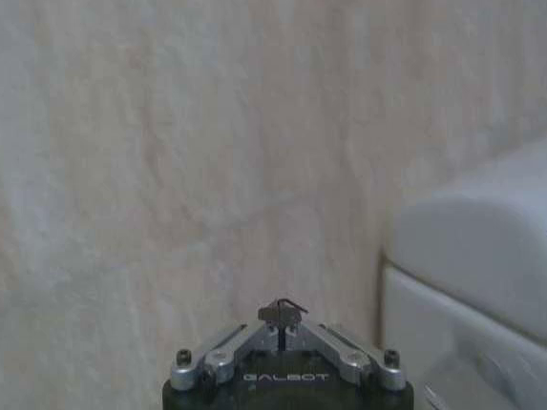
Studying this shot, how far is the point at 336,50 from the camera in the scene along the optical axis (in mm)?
333

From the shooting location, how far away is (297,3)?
314 mm

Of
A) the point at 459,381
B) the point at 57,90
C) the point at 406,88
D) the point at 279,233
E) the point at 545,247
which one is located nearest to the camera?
the point at 545,247

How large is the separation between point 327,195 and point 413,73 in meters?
0.158

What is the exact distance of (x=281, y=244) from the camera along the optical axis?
324 millimetres

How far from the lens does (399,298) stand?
0.307m

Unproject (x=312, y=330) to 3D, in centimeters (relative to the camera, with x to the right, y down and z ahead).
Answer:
(1.9, 4.7, 15.4)

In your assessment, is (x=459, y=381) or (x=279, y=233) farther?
(x=279, y=233)

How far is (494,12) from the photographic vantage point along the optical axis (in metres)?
0.380

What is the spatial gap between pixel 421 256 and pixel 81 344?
30.9 centimetres

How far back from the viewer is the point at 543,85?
41.8 centimetres

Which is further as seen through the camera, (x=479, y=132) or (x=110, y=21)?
(x=479, y=132)

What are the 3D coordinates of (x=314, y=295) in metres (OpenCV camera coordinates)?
(0.044, 0.075, 0.340)

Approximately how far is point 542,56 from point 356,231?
11.96 inches

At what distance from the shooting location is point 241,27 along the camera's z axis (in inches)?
11.72

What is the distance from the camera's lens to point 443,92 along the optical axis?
0.389 metres

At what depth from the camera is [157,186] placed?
28.0 cm

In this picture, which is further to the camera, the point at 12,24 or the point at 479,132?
the point at 479,132

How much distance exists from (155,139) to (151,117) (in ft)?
0.048

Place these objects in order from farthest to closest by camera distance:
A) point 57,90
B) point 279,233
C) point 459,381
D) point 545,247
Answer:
1. point 279,233
2. point 57,90
3. point 459,381
4. point 545,247

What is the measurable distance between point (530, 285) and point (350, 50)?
23.0 cm

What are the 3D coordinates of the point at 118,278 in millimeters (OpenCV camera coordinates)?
(-139, 50, 273)

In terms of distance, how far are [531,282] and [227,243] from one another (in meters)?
0.235
